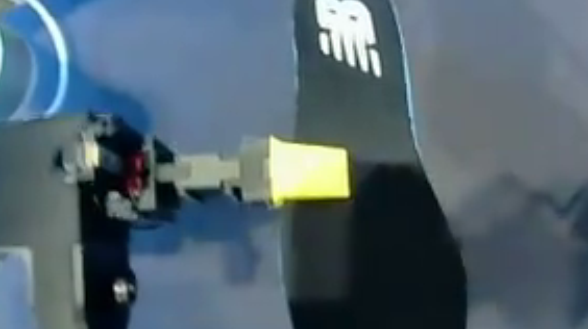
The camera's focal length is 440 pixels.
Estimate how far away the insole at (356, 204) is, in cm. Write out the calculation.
Real size: about 7.2 cm
Edges: (285, 218), (433, 191)
Apparent size = sqrt((433 - 285)^2 + (218 - 191)^2) = 150 px
Depth = focal length * real size / apparent size = 440 * 7.2 / 150 = 21.1 cm
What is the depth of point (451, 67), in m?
0.42
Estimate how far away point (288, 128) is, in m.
0.48
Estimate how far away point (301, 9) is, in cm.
22.8
